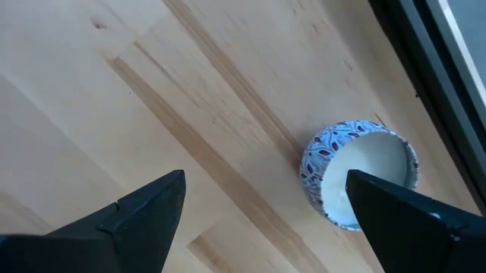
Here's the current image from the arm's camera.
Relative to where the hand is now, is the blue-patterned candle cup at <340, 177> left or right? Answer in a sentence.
Relative to the end effector, the blue-patterned candle cup at <340, 177> falls on the right.

